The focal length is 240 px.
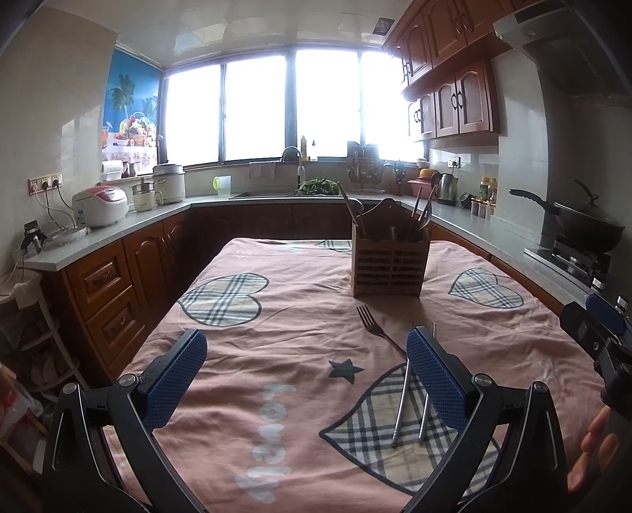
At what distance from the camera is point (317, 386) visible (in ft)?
0.847

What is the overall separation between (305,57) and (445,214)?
1997mm

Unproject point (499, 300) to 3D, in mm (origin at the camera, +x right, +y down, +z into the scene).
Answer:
(421, 90, 394)

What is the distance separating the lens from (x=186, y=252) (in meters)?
1.533

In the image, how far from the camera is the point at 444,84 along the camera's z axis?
1.067m

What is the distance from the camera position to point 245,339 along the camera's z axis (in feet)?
1.116

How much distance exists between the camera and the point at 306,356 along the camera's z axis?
30.5 cm

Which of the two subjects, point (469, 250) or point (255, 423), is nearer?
point (255, 423)

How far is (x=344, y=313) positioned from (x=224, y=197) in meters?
1.628

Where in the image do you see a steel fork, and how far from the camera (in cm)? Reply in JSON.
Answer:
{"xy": [377, 330], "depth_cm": 36.0}

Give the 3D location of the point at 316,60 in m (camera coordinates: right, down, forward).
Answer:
(0.116, -1.923, 1.778)

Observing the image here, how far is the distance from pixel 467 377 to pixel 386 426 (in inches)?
7.76

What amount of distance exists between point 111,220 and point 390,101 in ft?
8.008

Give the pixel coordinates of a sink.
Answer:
(277, 193)

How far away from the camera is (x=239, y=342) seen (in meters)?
0.332

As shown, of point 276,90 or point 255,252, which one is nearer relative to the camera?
point 255,252

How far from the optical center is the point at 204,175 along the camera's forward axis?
6.624ft

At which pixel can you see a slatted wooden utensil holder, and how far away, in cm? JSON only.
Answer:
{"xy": [390, 263], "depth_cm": 43.6}

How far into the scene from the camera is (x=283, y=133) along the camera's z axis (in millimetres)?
2059

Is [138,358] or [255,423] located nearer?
[255,423]
